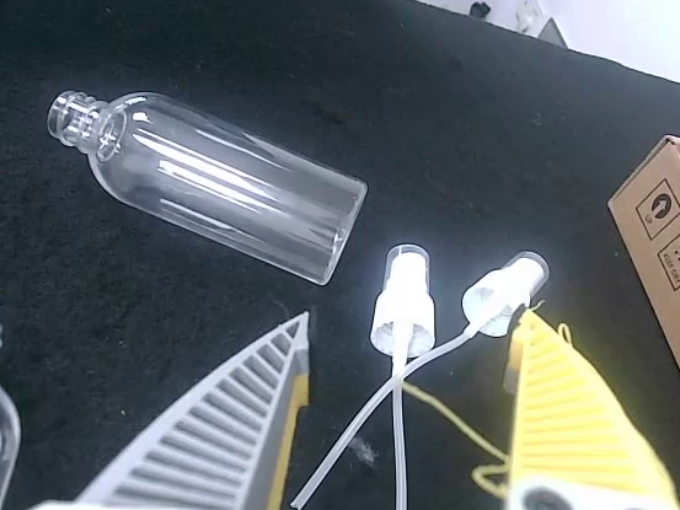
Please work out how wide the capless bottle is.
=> 4.5 cm
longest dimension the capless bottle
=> 12.2 cm
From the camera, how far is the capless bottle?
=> 20.6 cm
